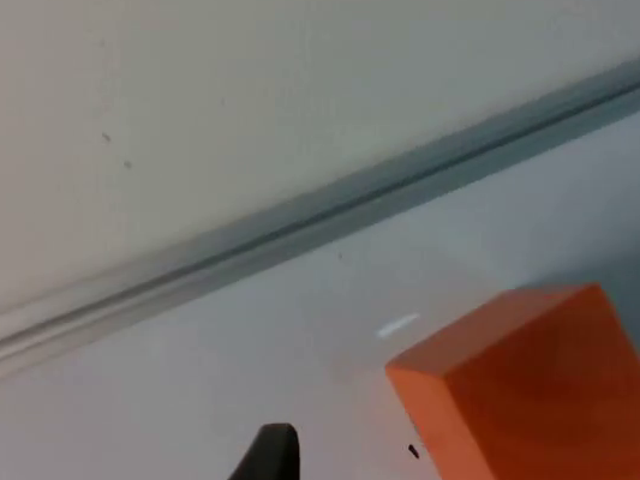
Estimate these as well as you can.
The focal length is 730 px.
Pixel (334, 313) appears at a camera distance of 227mm.
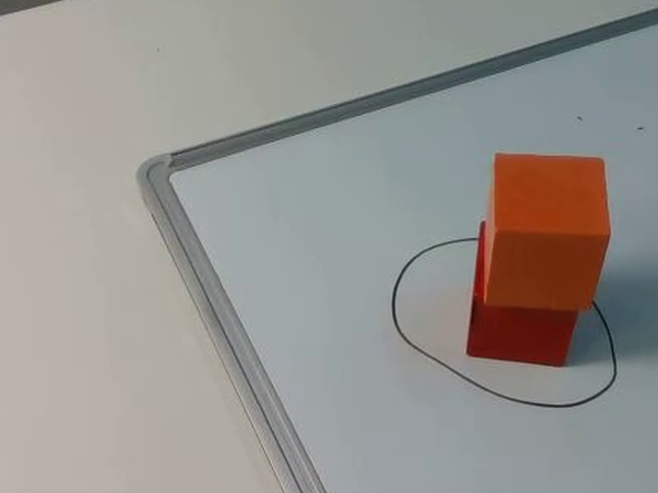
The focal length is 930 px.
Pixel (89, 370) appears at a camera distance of 487mm.
